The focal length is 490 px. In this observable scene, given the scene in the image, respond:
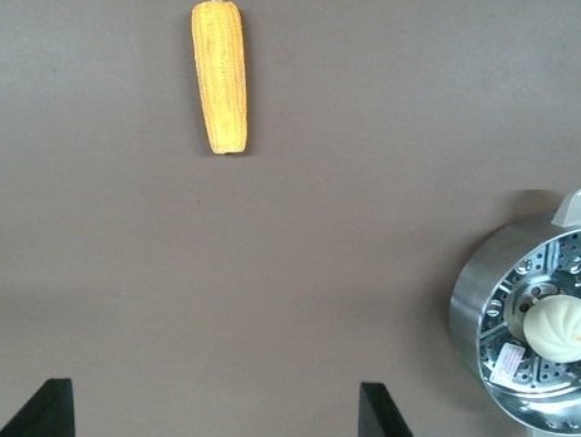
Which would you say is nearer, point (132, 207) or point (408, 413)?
point (132, 207)

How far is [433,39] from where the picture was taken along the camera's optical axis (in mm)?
542

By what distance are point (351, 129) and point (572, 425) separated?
1.405 feet

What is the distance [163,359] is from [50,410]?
0.495m

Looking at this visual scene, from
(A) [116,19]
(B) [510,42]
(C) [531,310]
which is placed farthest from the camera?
(C) [531,310]

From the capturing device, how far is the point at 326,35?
0.531 meters

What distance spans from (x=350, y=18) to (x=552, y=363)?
0.487 metres

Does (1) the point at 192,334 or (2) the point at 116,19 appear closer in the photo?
(2) the point at 116,19

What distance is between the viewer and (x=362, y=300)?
601 millimetres

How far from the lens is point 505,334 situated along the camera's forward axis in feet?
2.045

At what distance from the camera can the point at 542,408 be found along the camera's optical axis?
0.609 metres

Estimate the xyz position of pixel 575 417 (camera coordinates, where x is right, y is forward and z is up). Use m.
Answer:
(0.335, 0.597, -0.235)

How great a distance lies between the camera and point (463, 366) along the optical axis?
632mm

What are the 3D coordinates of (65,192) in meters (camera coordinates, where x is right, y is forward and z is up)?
(-0.260, 0.542, 0.030)

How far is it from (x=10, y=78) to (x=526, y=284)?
64.7cm

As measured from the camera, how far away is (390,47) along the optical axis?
540mm

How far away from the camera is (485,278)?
55.7 cm

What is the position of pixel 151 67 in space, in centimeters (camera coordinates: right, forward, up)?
(-15.3, 52.2, 16.6)

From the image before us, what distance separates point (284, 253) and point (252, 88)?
193 mm

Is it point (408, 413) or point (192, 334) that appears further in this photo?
point (408, 413)

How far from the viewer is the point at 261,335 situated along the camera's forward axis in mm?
600

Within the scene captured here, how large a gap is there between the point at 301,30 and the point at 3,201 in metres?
0.392

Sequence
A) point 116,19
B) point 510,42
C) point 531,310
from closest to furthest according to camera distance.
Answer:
point 116,19
point 510,42
point 531,310
